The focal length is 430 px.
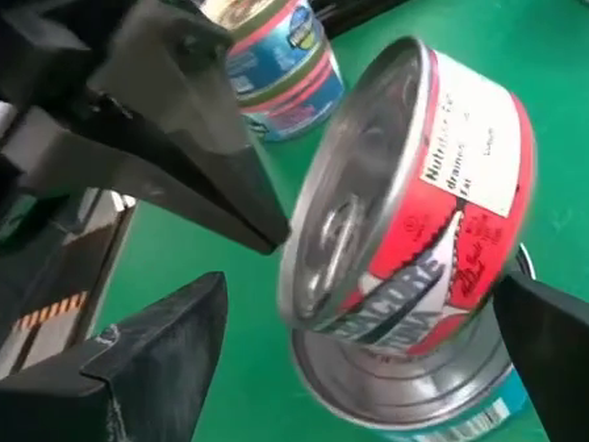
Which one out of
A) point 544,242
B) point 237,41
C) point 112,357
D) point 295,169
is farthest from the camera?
point 295,169

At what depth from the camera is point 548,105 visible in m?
0.199

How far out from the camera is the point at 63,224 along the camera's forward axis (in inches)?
95.07

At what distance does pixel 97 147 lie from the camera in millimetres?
134

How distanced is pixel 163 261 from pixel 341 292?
21.5cm

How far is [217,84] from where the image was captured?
0.158 meters

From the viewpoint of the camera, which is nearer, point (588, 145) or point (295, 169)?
point (588, 145)

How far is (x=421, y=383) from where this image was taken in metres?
0.120

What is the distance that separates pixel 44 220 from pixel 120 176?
0.232 ft

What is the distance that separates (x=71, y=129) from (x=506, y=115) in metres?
0.121

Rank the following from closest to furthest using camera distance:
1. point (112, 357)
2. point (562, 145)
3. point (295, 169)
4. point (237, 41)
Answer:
1. point (112, 357)
2. point (562, 145)
3. point (237, 41)
4. point (295, 169)

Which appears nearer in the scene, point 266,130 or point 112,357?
point 112,357

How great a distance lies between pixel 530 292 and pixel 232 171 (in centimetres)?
9.4

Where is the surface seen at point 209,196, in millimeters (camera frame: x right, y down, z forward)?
(-28, -8, 145)

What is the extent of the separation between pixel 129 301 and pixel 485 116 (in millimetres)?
250

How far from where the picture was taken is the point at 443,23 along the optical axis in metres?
0.294

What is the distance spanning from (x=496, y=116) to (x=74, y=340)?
0.286 metres

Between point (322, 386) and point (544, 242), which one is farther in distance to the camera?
point (544, 242)

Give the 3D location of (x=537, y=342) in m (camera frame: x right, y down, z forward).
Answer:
(0.050, 0.025, 0.084)

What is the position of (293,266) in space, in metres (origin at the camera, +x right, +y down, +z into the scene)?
(0.000, 0.014, 0.134)

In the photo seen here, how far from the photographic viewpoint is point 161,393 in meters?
0.074

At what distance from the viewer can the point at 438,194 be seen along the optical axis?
8.8 centimetres

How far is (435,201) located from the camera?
88mm
